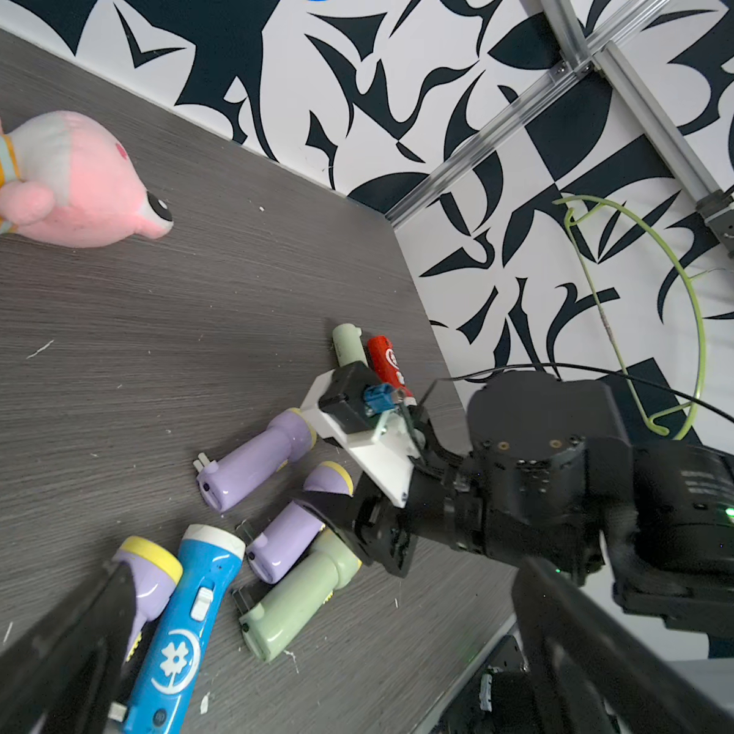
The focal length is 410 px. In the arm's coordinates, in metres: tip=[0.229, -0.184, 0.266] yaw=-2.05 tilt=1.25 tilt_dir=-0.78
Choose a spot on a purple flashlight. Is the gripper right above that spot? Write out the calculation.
Purple flashlight: at (276, 548)
Going straight down, the gripper lands at: (34, 656)
Offset right in the image ≈ 0.150 m
Offset up in the image ≈ 0.074 m
Image right, in the arm's axes = (cos(yaw), sin(yaw)) = (cos(-2.05), sin(-2.05)) = (-0.461, -0.887)
Image up, in the arm's axes = (-sin(yaw), cos(yaw)) = (0.887, -0.461)
Move = offset right × image right + offset up × image up = 0.150 × (-0.461, -0.887) + 0.074 × (0.887, -0.461) = (-0.004, -0.167) m
New position = tip + move = (0.229, -0.184) + (-0.004, -0.167) = (0.225, -0.351) m
Distance to move = √((-0.004)² + (-0.167)²) = 0.167 m
Lined up (within 0.02 m)? 0.167 ≥ 0.02, so no
